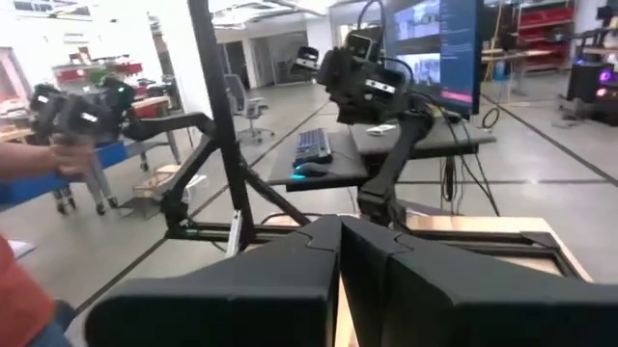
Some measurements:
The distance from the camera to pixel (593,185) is 2.7 metres.
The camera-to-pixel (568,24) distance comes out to 4.6 metres.
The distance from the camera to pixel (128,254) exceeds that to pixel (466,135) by 1.4 metres.
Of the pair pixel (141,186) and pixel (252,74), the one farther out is pixel (252,74).
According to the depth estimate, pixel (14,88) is 3.4 metres from the camera.
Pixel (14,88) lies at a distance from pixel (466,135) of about 4.4 metres.
